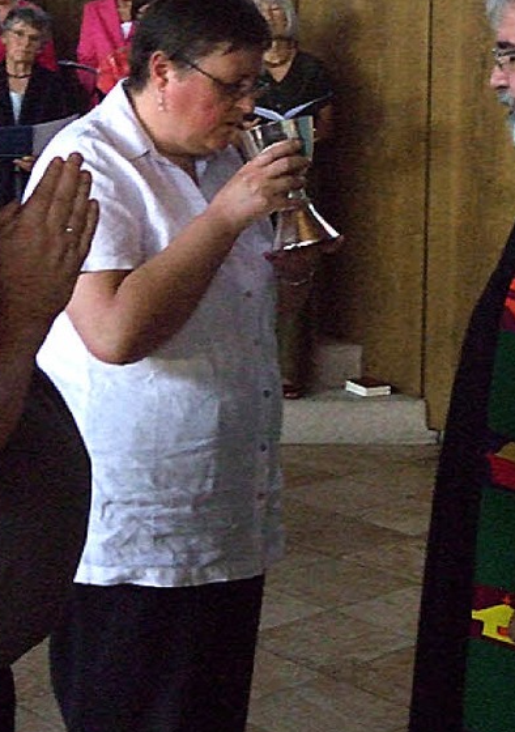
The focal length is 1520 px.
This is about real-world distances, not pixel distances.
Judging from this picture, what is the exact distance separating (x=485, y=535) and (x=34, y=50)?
14.7ft

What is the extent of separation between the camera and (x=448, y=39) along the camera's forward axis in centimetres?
645

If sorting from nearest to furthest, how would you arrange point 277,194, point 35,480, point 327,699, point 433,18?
point 35,480
point 277,194
point 327,699
point 433,18

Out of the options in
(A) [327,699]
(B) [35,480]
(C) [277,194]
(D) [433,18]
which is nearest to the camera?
(B) [35,480]

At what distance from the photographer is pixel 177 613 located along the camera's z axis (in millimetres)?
2345

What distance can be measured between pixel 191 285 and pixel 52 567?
0.64 meters

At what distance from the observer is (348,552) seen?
5039 millimetres

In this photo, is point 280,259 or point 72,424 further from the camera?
point 280,259

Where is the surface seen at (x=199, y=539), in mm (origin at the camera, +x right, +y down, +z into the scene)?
(-89, 266, 2326)

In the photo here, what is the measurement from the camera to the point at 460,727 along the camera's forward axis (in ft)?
7.85

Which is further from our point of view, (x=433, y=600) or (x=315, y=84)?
(x=315, y=84)

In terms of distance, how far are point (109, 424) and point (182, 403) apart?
0.38 ft

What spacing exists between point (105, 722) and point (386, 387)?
14.7 feet

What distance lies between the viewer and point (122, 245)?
221 centimetres

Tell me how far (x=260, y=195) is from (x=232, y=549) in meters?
0.57

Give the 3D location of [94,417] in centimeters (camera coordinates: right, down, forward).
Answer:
(-25, 8, 231)

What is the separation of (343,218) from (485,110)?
91 centimetres

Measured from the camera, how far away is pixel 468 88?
640cm

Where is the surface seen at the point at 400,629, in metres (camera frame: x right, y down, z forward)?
(0.41, 0.75, 4.34)

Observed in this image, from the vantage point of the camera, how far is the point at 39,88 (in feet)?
20.4

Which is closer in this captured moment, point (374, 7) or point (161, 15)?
point (161, 15)

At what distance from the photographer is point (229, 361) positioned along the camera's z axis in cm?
232

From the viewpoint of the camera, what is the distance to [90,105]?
6.68 meters
